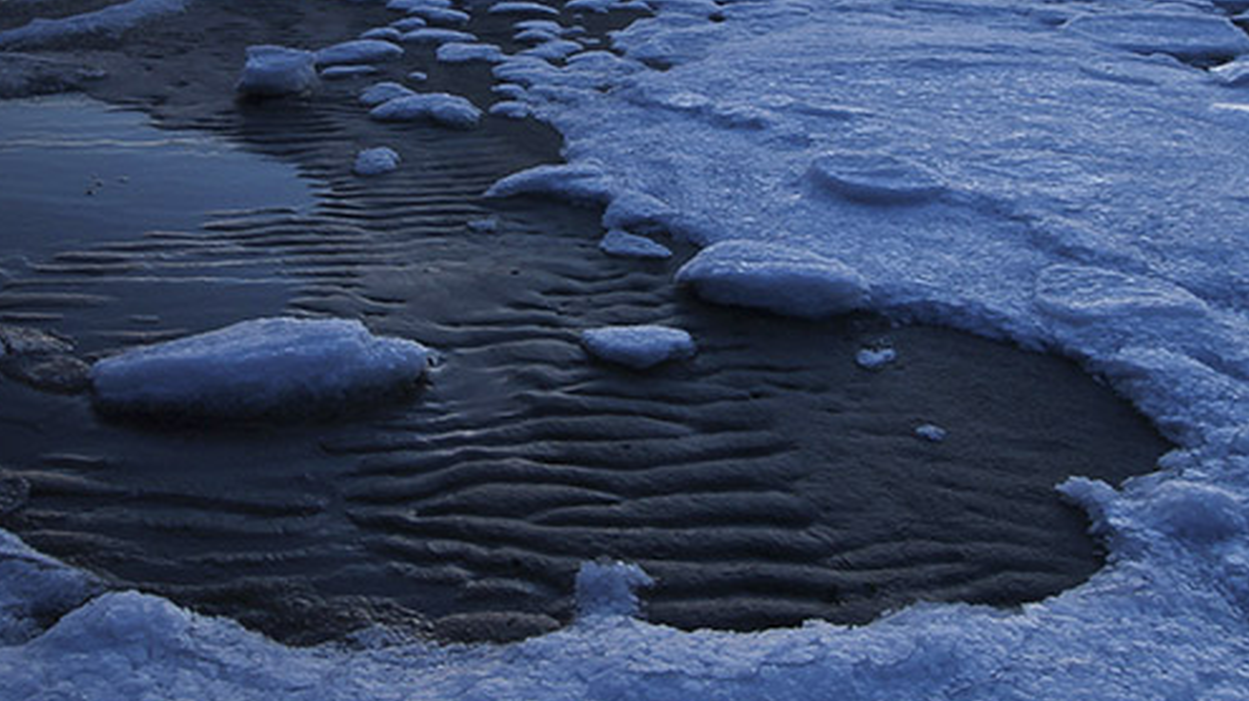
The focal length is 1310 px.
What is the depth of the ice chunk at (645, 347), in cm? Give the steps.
Endpoints: (582, 347), (696, 345)
Physical size ≈ 31.2 cm
Apparent size = √((696 − 582)² + (347 − 345)²) = 114 px
Distance = focal length × physical size ÷ apparent size = 1310 × 31.2 ÷ 114 = 358.5 cm
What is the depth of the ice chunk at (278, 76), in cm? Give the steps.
Endpoints: (238, 78), (319, 78)
Physical size ≈ 37.3 cm
Apparent size = 319 − 238 = 81 px
Distance = focal length × physical size ÷ apparent size = 1310 × 37.3 ÷ 81 = 603.2 cm
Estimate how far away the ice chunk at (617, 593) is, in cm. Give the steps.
Endpoints: (573, 584), (653, 584)
Physical size ≈ 15.9 cm
Apparent size = 653 − 573 = 80 px
Distance = focal length × physical size ÷ apparent size = 1310 × 15.9 ÷ 80 = 260.4 cm
